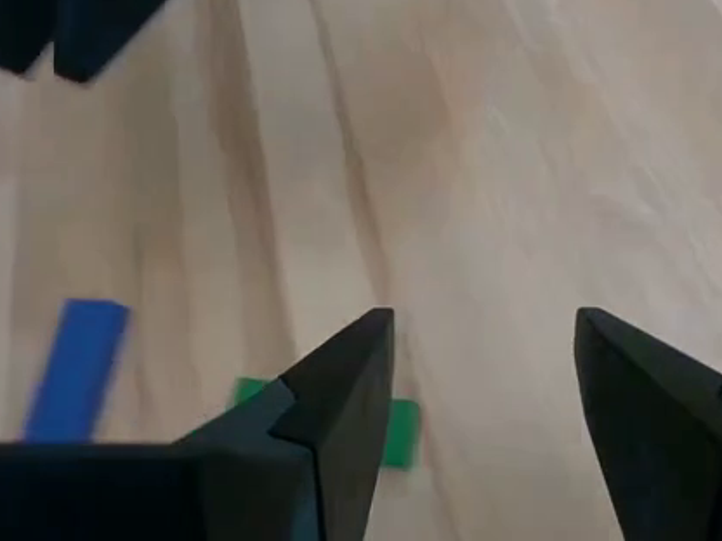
[request] If the long blue block @ x=65, y=413 were knocked straight sideways toward the closer of the photo's left and right edges, which edge would it head for, right or left?
[reply] Left
[request] Which has fewer pixel columns between it and the image's left edge: the long blue block @ x=65, y=413 or the green block @ x=403, y=427?
[reply] The long blue block
